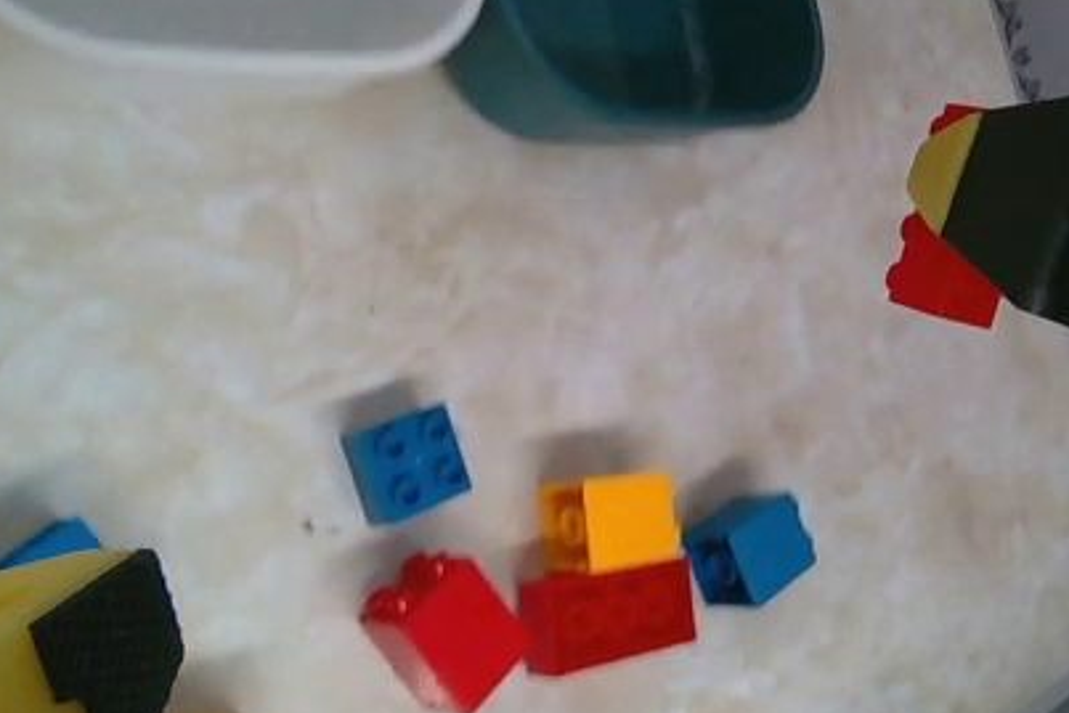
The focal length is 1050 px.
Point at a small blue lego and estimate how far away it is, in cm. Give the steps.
Location: (749, 552)
Edges: (730, 502), (769, 597)
Size in pixels = sqrt((769 - 730)^2 + (597 - 502)^2) = 103 px
Actual size: about 4.2 cm
Depth = focal length * actual size / size in pixels = 1050 * 4.2 / 103 = 42.8 cm
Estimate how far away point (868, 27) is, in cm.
58.4
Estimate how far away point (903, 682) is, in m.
0.48
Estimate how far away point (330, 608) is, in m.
0.33
